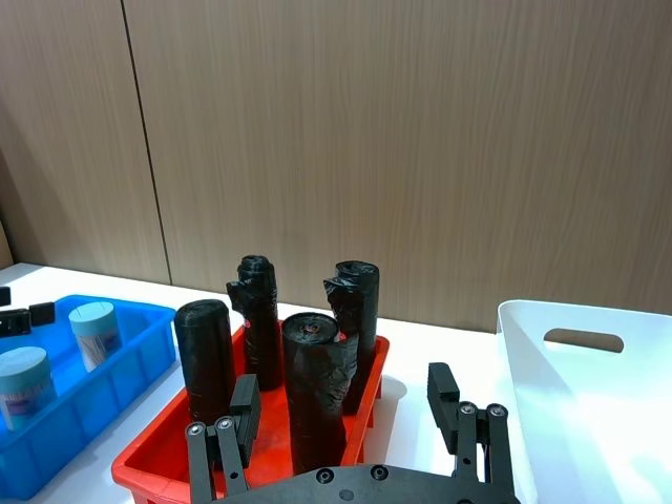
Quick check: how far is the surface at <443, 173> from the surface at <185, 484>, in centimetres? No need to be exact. That's roughly 45 cm.
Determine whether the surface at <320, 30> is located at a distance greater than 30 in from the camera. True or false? false
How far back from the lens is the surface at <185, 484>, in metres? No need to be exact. 0.29 m.
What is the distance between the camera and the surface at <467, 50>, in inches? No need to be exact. I'd say 19 in.
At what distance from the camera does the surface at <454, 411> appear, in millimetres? 146 mm from the camera.
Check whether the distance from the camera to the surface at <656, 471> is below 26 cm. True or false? false
